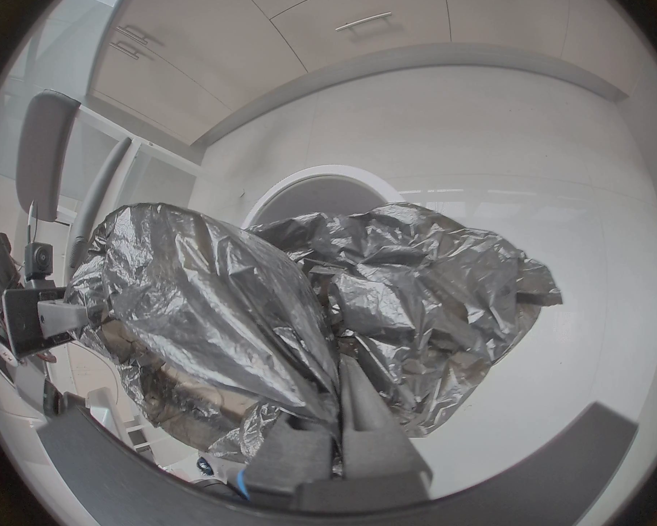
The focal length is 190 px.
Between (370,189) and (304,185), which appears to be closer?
(370,189)

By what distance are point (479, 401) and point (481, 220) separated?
14.42 inches

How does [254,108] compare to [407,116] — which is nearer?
[407,116]

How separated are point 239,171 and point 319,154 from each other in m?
0.383

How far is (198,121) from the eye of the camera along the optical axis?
0.629 metres

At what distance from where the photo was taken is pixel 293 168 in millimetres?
546

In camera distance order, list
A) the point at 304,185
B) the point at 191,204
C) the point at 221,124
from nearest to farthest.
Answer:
the point at 304,185
the point at 221,124
the point at 191,204

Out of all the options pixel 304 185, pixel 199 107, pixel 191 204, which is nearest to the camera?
pixel 304 185

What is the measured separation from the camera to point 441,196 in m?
0.349

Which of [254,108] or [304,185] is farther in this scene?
[254,108]

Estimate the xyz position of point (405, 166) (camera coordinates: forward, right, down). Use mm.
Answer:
(391, 181, -226)

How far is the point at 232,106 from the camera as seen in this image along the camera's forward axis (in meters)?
0.578

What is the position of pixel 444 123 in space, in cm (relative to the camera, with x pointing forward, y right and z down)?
(35.4, 29.2, -35.1)

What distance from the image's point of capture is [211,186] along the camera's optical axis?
766 mm

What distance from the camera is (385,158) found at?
416mm

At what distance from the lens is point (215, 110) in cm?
58.0

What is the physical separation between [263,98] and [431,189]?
0.732 metres

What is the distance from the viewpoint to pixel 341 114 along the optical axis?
49.5 centimetres

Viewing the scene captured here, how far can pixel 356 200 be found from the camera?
19.8cm

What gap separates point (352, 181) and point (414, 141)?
36.0cm

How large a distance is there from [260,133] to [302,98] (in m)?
0.227

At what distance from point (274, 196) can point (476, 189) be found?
0.399 m

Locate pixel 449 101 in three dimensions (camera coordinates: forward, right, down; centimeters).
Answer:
(34.9, 32.7, -43.7)
